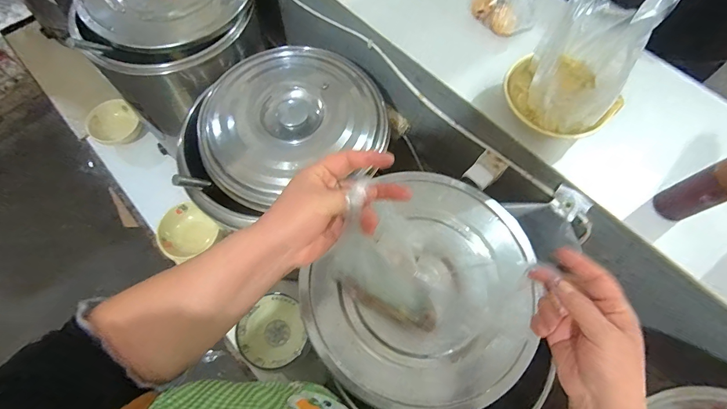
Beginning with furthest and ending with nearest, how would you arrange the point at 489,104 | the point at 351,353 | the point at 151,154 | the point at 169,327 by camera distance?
the point at 151,154
the point at 489,104
the point at 351,353
the point at 169,327

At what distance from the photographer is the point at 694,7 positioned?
728mm

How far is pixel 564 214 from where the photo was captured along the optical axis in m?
0.577

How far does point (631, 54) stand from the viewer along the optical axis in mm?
434

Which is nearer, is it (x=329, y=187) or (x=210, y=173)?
(x=329, y=187)

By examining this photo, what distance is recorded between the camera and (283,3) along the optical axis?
2.893 feet

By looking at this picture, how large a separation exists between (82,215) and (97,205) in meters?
0.093

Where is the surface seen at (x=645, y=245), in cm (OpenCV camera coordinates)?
(40.9, 6.1, 54.3)

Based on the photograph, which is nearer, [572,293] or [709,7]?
[572,293]

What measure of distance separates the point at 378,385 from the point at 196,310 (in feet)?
1.013

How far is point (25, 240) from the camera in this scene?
1.561 m

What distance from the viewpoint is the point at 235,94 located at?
0.673m

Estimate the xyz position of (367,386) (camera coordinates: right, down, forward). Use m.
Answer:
(0.006, 0.264, 0.515)

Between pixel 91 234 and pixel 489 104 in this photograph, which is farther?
pixel 91 234

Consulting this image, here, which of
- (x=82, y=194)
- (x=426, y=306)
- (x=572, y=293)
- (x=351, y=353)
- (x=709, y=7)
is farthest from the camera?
(x=82, y=194)

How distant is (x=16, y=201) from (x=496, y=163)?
1.883 metres

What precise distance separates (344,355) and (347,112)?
1.371 feet

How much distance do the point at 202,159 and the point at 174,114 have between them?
1.054 ft

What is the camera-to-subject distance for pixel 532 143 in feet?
1.940

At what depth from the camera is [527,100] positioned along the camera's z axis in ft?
1.824

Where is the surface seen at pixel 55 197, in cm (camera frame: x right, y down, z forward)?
(-132.6, -2.8, 150.4)

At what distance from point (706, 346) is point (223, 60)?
3.291ft

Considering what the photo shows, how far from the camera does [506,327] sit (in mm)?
545
